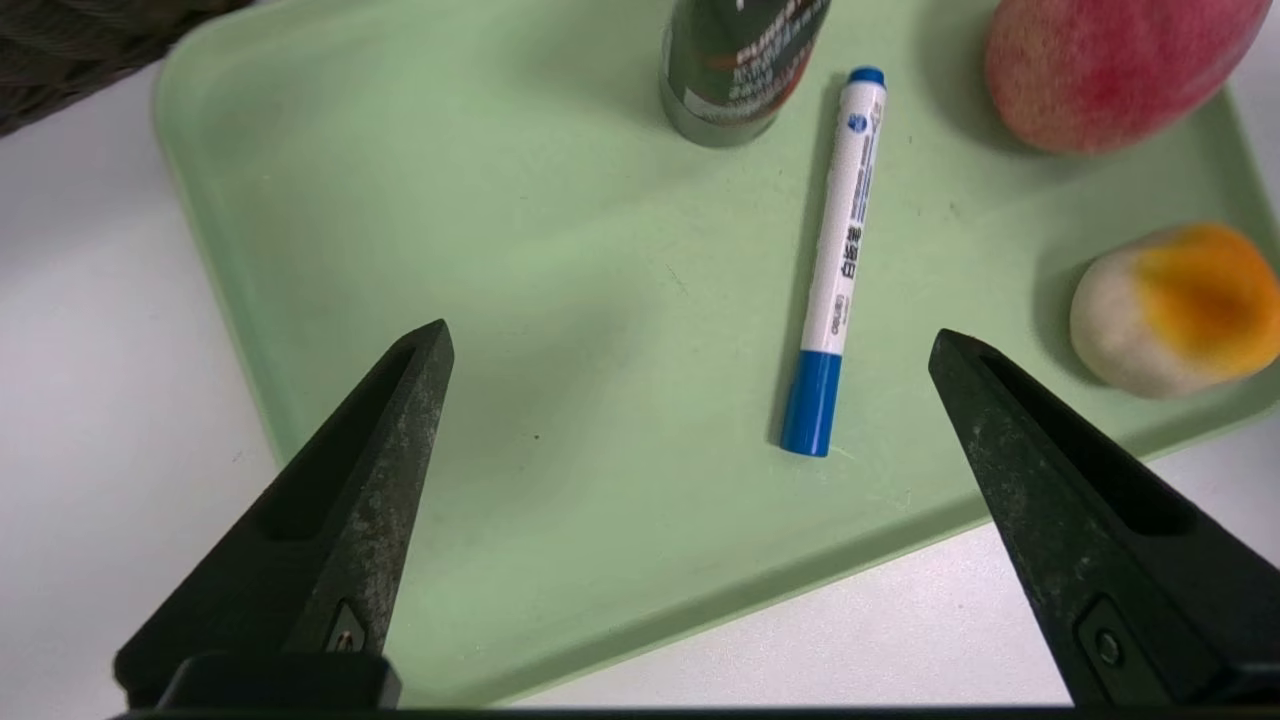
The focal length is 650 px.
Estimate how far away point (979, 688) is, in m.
0.250
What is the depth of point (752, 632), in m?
0.249
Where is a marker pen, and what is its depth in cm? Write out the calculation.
Location: (811, 406)
Edge pixels: (802, 454), (866, 67)
Span in pixels = sqrt((866 - 802)^2 + (454 - 67)^2) = 392 px
Physical span ≈ 14.3 cm
Depth = focal length * physical span / span in pixels = 650 * 14.3 / 392 = 23.7 cm
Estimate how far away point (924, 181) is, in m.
0.250
